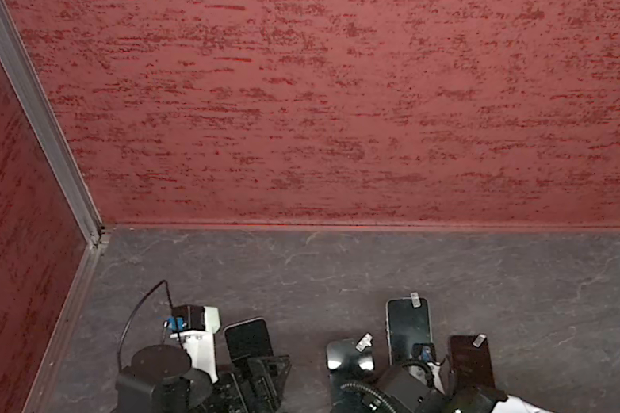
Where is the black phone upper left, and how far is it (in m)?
(243, 340), 0.912 m
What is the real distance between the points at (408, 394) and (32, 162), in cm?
82.4
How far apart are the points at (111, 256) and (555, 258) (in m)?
0.93
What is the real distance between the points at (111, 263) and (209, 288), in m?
0.22
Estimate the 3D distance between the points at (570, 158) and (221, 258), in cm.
72.4
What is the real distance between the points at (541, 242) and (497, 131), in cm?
28.2
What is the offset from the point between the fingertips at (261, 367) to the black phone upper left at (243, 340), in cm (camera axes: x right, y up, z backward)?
-5.2, 2.0, -15.9
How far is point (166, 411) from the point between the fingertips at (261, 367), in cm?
20.5
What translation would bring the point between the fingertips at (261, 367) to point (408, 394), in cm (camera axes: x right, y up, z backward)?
18.3, -1.8, 9.1
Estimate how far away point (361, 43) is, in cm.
93.3
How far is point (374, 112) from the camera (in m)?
1.03
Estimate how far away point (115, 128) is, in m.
1.08
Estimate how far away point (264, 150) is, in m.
1.10
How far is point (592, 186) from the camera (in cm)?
117.6
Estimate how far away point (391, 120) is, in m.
1.05
